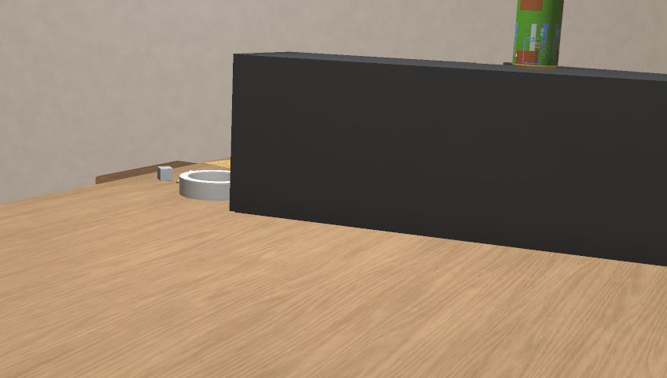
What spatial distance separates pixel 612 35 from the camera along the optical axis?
4297 mm

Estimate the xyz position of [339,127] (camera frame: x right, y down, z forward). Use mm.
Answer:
(7, -71, 1007)

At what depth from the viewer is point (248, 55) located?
3.381 ft

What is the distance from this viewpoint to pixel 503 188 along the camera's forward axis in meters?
0.955

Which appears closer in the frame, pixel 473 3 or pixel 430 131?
pixel 430 131

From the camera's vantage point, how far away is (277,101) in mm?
1028

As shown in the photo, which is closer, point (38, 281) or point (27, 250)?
point (38, 281)

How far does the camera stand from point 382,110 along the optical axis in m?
0.987

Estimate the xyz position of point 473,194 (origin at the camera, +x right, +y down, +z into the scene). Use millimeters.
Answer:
(156, 7, 968)

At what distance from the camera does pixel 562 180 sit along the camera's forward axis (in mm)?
933

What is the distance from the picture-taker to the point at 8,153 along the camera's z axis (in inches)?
153.74

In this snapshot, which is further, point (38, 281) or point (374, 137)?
point (374, 137)

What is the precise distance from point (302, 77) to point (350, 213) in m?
0.168

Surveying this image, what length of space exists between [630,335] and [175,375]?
1.190 ft

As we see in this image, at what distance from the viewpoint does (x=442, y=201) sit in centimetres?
98.1

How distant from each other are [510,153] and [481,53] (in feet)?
10.995

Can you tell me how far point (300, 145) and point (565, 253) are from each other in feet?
1.072
